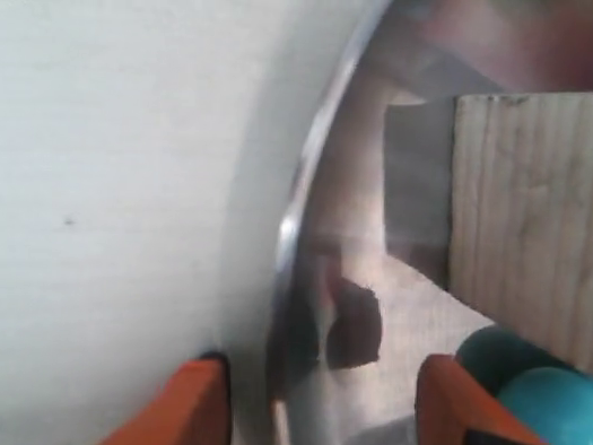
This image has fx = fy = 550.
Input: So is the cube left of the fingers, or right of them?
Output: Right.
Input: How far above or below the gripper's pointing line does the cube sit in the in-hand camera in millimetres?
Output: 38 millimetres up.
